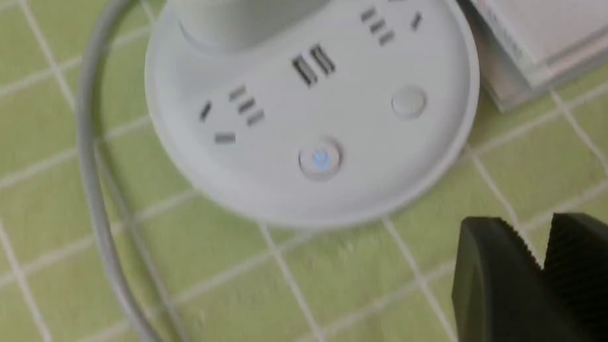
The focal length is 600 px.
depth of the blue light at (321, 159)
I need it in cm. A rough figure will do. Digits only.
23
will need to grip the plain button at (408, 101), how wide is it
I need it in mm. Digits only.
13
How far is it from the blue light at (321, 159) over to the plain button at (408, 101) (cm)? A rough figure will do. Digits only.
4
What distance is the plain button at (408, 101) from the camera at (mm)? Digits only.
233
